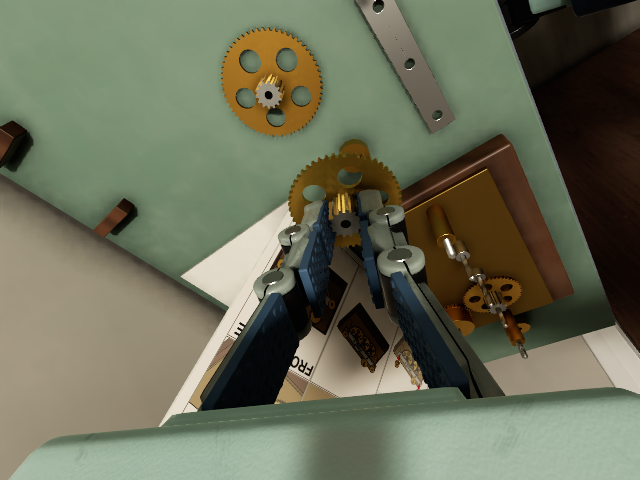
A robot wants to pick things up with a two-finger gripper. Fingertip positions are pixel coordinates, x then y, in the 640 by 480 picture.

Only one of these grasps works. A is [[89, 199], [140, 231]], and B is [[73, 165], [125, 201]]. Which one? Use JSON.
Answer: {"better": "A", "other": "finger_hits_object"}

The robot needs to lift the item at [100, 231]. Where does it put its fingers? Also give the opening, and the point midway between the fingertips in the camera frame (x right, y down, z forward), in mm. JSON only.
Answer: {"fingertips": [[99, 204], [132, 225]], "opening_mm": 35, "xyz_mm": [-210, -25, 331]}

